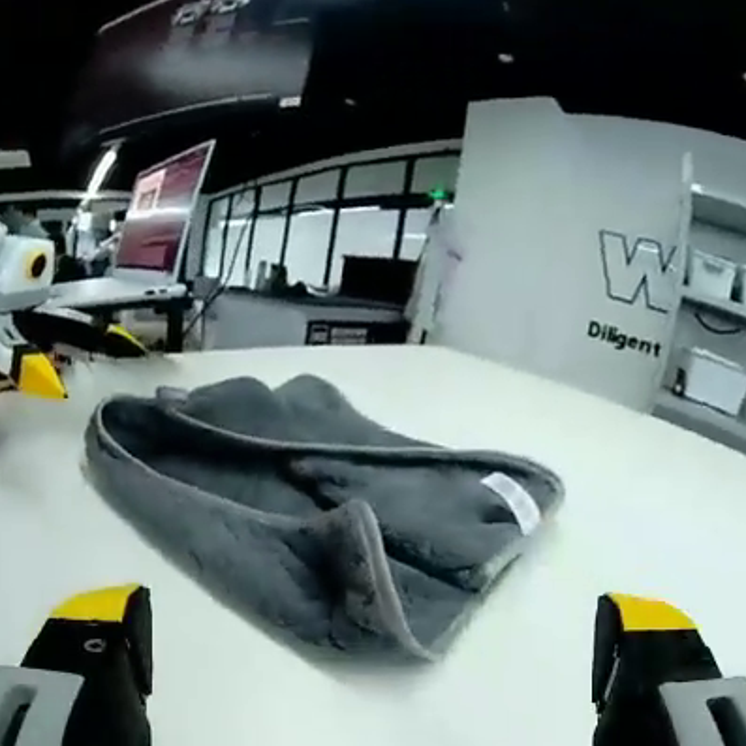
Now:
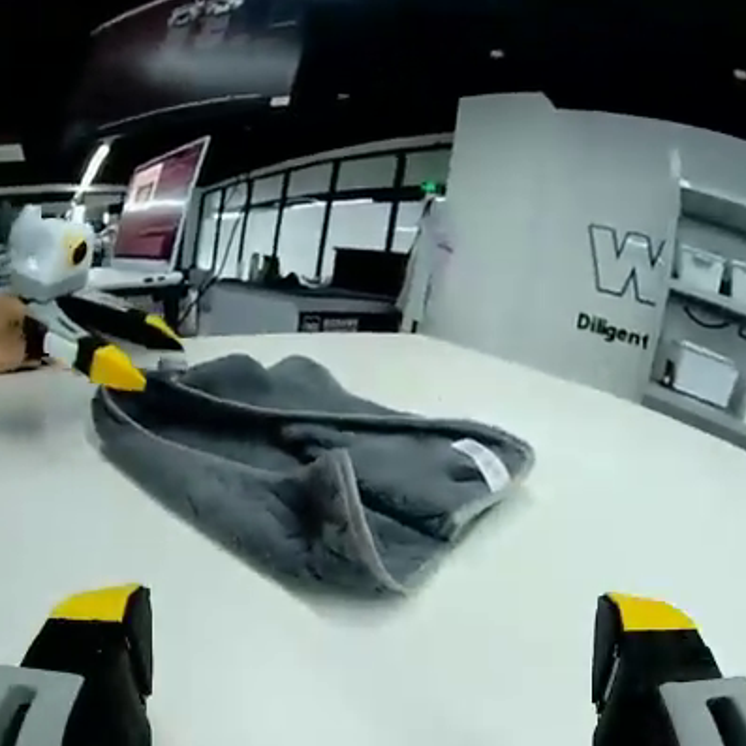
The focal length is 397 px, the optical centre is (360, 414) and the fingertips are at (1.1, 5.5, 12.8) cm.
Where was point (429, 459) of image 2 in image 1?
[455, 496]
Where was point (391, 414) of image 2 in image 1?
[411, 445]
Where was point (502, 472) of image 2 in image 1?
[533, 511]
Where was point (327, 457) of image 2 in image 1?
[348, 510]
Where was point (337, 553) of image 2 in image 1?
[362, 626]
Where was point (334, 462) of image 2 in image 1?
[356, 519]
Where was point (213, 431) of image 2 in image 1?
[215, 463]
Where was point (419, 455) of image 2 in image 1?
[444, 492]
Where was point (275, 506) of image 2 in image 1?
[289, 560]
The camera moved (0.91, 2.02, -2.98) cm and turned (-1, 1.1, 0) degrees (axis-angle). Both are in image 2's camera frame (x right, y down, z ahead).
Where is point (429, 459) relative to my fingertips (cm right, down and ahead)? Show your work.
In image 1: (455, 496)
Lens distortion: too large to triangulate
Estimated depth: about 30.6 cm
Right of the camera = (x - centre x) * depth / focal length = (429 - 360) * 30.6 / 397 = 5.3 cm
Down from the camera = (y - centre y) * depth / focal length = (459 - 414) * 30.6 / 397 = 3.5 cm
From the fingertips = (right, down, depth) - fingertips = (5.3, 3.5, 30.6) - (1.1, 5.5, 12.8) = (4.2, -2.0, 17.8) cm
If I closed now, would that point be between the fingertips? no
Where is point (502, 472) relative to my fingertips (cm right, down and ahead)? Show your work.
In image 1: (533, 511)
Lens distortion: too large to triangulate
Estimated depth: about 29.8 cm
Right of the camera: about 11.2 cm
Down from the camera: about 4.6 cm
From the fingertips = (right, down, depth) - fingertips = (11.2, 4.6, 29.8) - (1.1, 5.5, 12.8) = (10.1, -0.9, 17.0) cm
If I closed now, would that point be between the fingertips? no
